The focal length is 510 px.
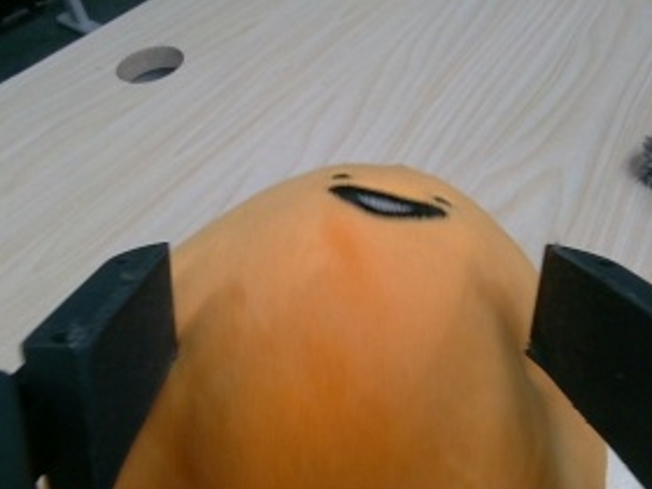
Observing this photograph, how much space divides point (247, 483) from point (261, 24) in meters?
0.37

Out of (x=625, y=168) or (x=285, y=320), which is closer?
(x=285, y=320)

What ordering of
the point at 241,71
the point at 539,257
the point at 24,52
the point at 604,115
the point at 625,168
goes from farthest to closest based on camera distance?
the point at 24,52
the point at 241,71
the point at 604,115
the point at 625,168
the point at 539,257

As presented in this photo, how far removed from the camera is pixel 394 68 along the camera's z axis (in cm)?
33.0

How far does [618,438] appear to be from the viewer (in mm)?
79

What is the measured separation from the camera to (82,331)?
0.07m

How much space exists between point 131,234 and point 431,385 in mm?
208

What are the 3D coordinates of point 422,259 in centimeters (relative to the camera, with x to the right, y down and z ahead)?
(1.8, 0.3, 9.6)

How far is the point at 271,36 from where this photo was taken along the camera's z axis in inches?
14.59

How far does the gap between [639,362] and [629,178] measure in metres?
0.21

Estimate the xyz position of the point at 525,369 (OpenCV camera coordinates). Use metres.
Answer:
(0.038, 0.024, 0.097)

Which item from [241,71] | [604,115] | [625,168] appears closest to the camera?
[625,168]

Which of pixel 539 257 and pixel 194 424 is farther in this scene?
pixel 539 257

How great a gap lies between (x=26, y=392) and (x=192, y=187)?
0.719 ft

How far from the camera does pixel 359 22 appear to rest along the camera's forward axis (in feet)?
1.22

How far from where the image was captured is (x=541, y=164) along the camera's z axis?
0.27 meters

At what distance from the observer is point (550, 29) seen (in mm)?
345

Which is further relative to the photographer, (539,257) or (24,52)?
(24,52)

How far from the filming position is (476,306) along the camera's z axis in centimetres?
9.6

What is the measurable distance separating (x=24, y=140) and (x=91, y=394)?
12.24 inches

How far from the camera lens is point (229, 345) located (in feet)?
0.30

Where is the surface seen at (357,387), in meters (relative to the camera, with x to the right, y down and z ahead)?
(0.005, 0.024, 0.085)

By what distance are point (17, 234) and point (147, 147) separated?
0.282 ft
